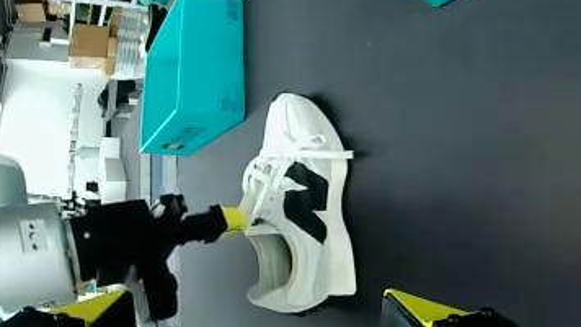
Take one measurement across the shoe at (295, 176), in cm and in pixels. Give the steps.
Real span ≈ 26.8 cm
Opposite edges: (293, 95), (299, 311)
Apparent span = √((299 - 293)² + (311 - 95)²) = 216 px
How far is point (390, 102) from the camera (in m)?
0.361
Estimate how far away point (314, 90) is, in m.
0.484
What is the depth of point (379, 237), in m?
0.367
